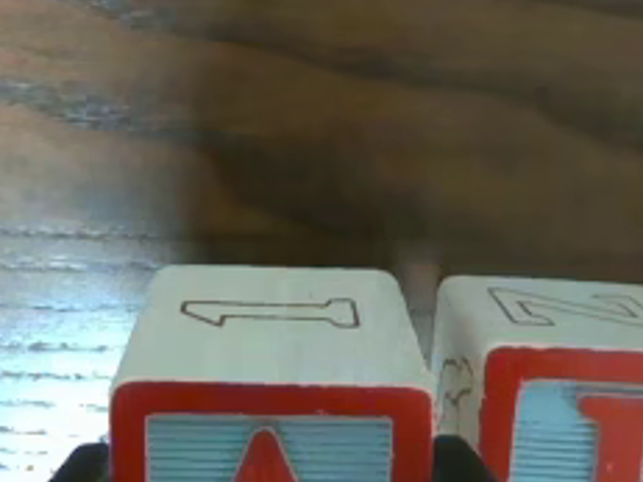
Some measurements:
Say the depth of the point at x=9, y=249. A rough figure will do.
Estimated at 13cm.
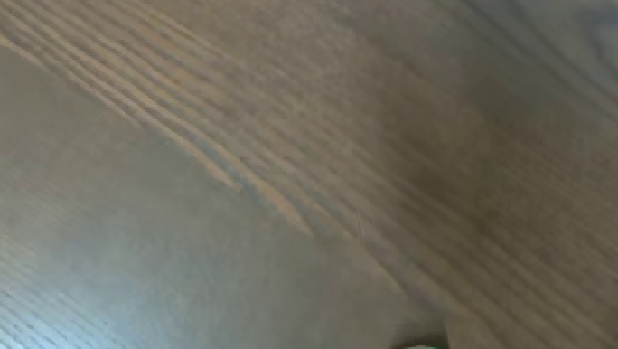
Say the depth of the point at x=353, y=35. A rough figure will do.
Estimated at 44cm.
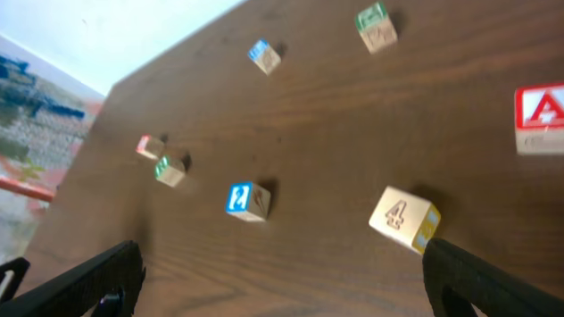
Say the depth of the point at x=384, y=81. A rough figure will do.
Estimated at 28cm.
